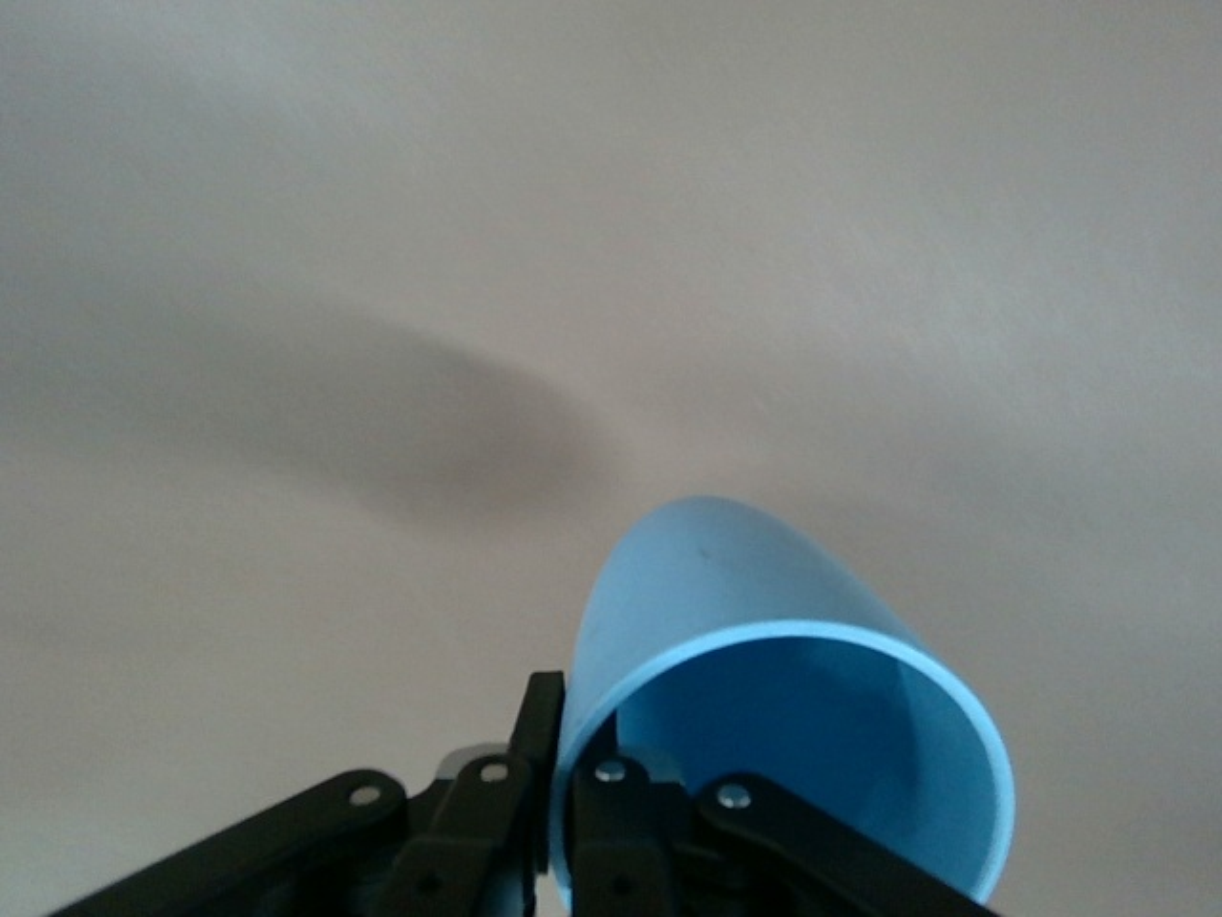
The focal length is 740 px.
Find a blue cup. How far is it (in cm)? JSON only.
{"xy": [854, 711], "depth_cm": 17.0}
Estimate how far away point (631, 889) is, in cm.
8.7
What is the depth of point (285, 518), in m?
0.31
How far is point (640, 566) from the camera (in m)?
0.16
